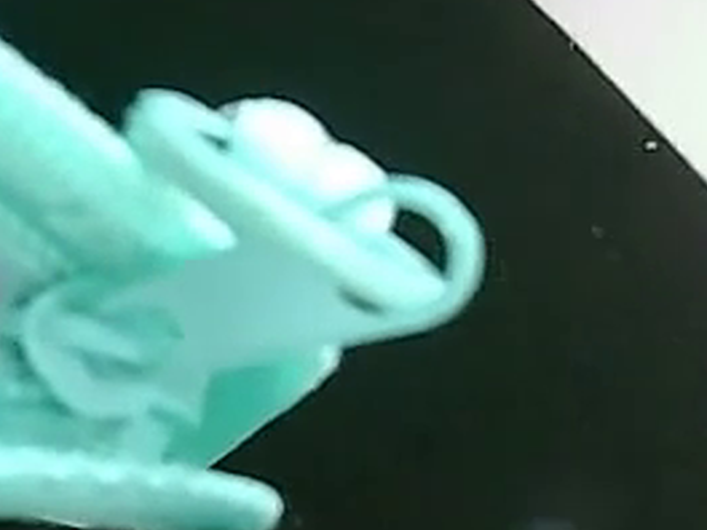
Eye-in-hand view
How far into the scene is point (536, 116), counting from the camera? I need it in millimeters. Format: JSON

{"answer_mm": 402}

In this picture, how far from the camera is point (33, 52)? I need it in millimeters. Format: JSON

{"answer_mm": 339}

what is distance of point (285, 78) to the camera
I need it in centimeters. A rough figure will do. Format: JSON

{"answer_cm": 37}

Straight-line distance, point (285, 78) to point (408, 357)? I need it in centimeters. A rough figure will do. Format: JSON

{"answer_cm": 9}

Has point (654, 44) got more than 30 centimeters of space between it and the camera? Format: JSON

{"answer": true}

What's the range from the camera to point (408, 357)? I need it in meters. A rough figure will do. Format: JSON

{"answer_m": 0.34}

